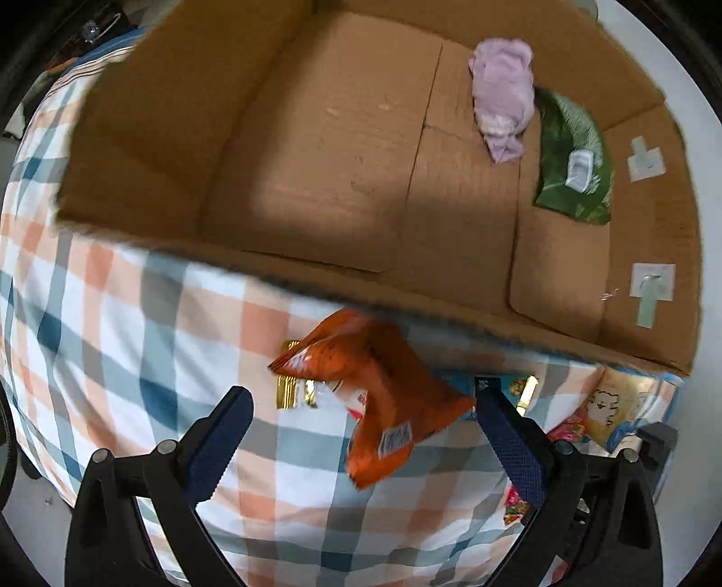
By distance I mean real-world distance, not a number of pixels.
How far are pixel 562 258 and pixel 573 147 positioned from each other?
0.088 meters

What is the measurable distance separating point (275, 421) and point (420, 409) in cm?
8.3

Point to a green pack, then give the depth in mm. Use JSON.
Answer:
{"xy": [572, 157], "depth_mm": 137}

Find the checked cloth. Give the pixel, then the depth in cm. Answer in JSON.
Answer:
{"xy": [135, 316], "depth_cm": 12.5}

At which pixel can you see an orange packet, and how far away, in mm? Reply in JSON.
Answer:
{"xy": [378, 407], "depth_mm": 110}

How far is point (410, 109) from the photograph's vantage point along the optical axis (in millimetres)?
149

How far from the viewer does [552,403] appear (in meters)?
0.166

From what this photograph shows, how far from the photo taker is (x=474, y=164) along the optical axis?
0.508ft

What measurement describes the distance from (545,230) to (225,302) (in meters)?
0.211

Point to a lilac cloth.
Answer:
[503, 97]

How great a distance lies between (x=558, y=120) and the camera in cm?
14.1

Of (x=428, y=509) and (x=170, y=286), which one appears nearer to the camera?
(x=170, y=286)

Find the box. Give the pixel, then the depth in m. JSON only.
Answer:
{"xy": [316, 157], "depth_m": 0.144}

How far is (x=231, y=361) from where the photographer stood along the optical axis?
13.8 cm

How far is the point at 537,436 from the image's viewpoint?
0.219 ft

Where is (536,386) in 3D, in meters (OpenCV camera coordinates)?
(0.121, 0.057, 0.161)

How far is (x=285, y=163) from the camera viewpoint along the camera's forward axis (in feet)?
0.465

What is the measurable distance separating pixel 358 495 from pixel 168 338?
0.152 metres

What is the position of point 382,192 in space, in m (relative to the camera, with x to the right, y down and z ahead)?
(0.011, -0.065, 0.149)

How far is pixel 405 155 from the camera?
15.0cm

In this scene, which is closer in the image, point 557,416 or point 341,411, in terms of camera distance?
point 341,411
